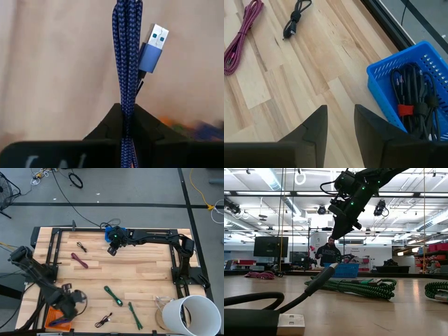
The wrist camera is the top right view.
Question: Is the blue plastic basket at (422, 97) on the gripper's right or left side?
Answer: Right

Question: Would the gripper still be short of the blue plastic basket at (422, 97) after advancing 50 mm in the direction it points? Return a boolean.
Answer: True

